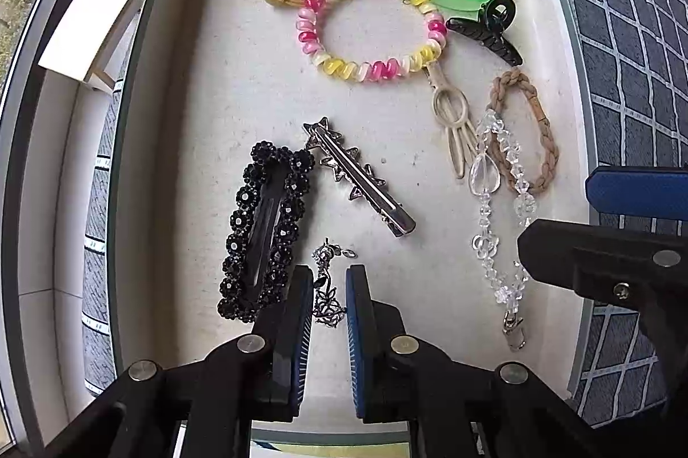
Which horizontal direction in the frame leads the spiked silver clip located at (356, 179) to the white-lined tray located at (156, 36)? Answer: left
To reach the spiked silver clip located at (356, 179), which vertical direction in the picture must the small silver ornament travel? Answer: up
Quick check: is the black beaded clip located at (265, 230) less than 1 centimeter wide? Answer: Nope.
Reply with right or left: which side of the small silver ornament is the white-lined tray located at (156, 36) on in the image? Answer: left
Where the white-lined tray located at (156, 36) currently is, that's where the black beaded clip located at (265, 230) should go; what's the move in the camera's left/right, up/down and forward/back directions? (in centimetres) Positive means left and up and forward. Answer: 5.5, 9.0, -0.7
